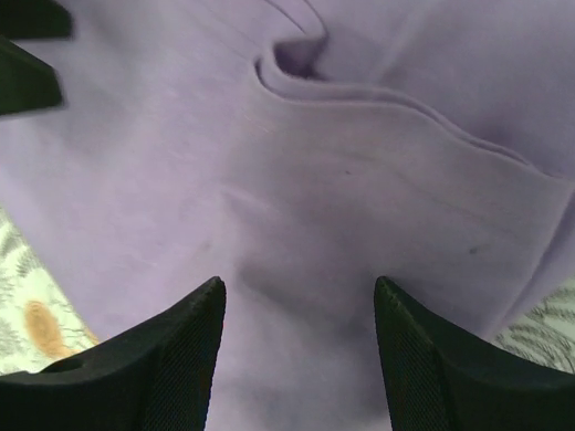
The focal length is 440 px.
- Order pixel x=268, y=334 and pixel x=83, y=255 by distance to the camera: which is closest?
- In this photo, of pixel x=268, y=334 and pixel x=83, y=255, the one closer to the camera is pixel x=268, y=334.
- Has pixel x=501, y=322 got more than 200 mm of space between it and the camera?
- No
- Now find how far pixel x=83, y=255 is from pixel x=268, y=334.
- Measured in 3D, the distance from pixel x=268, y=334 to pixel x=83, y=255 is 109 mm.
